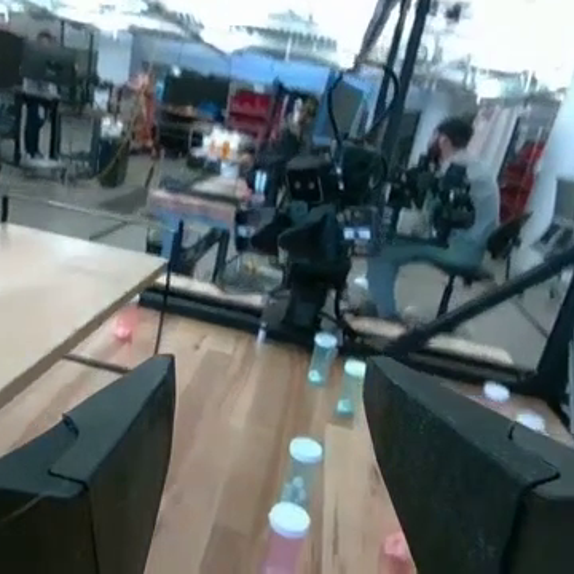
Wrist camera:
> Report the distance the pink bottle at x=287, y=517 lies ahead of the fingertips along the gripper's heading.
about 0.173 metres
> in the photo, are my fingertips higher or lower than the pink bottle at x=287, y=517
higher
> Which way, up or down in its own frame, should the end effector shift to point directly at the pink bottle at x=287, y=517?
down
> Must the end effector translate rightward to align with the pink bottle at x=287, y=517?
yep
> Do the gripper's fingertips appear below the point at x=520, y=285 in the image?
yep
